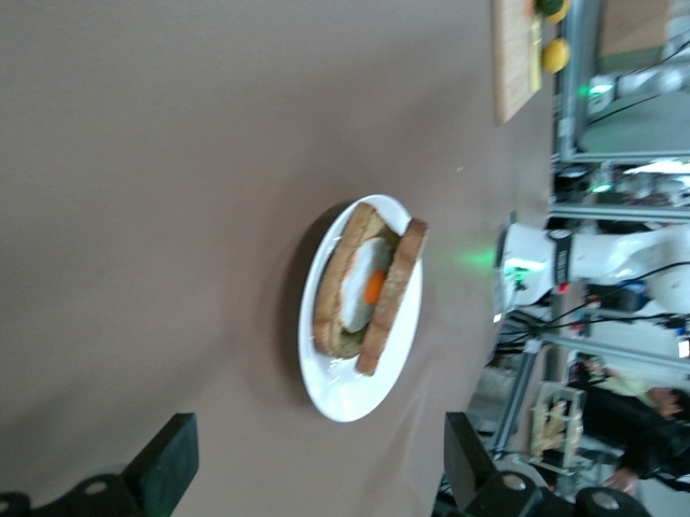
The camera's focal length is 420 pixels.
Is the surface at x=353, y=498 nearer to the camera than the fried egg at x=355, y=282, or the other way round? The fried egg at x=355, y=282 is closest.
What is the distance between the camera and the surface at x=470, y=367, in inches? It's roughly 34.0 inches from the lens.
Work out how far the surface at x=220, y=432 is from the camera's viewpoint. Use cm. The surface at x=220, y=432 sits about 30.8 centimeters away.
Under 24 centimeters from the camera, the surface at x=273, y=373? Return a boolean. False
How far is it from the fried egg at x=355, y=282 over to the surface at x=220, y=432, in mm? Roughly 160 millimeters in a straight line.
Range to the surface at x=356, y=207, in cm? The camera is 37.0 centimeters from the surface at x=356, y=207.
